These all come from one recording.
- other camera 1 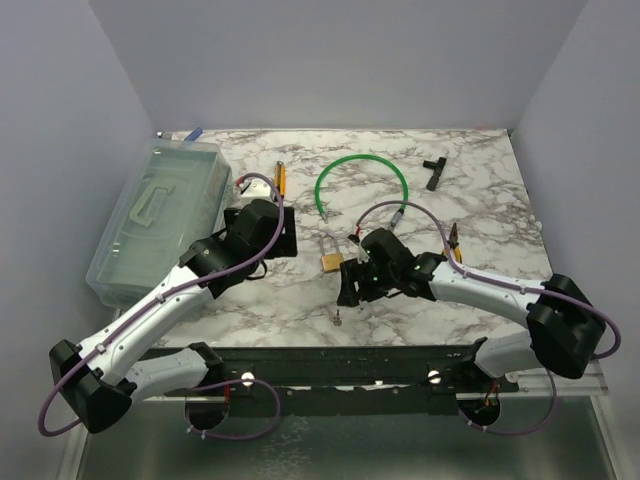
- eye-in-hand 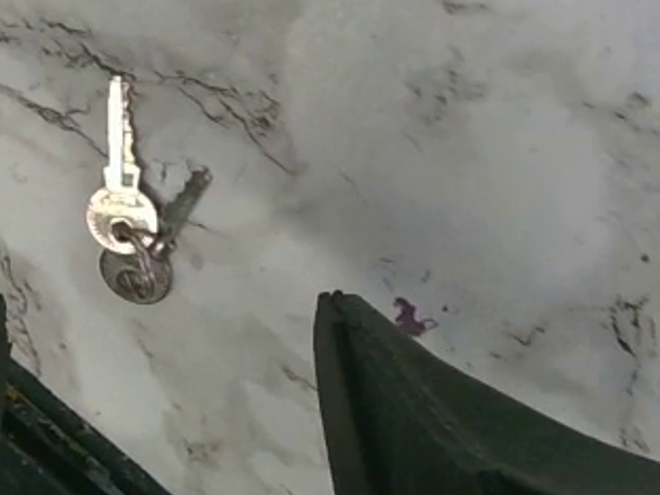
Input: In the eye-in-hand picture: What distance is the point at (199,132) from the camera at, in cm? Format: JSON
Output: {"estimate_cm": 19.7}
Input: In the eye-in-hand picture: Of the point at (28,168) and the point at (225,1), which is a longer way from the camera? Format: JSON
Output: {"estimate": "point at (28,168)"}
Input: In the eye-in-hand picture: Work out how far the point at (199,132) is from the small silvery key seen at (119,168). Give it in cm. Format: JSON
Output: {"estimate_cm": 2.5}
